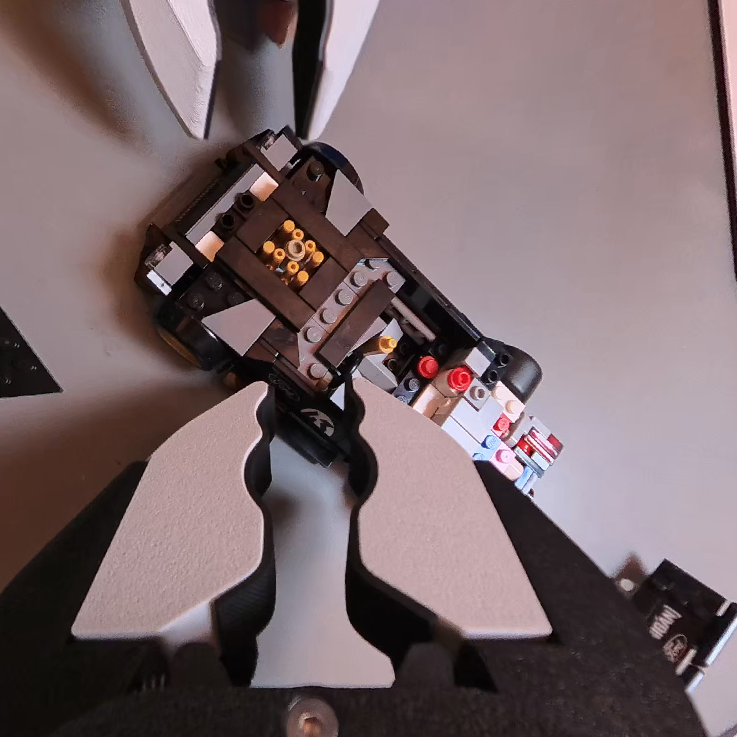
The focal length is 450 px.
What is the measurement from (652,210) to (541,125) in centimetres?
7.0

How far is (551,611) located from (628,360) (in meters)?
0.187

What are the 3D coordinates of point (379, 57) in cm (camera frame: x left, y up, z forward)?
(-0.2, 11.8, 19.0)

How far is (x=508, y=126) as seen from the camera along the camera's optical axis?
21.2 cm

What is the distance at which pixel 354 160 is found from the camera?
18.0 centimetres

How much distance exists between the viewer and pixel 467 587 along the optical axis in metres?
0.068

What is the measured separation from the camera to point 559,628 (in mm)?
64

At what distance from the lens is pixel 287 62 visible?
0.174m

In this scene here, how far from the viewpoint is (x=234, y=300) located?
128mm

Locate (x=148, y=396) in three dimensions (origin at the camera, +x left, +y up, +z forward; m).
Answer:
(0.074, -0.010, 0.139)

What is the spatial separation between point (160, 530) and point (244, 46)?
172mm

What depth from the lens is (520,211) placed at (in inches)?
8.25

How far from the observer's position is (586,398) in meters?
0.213

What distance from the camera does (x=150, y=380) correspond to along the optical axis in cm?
14.0

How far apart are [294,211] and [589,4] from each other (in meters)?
0.196

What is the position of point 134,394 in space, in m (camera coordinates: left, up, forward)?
(0.078, -0.009, 0.137)

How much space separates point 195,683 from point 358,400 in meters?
0.075

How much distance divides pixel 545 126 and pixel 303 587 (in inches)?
8.59
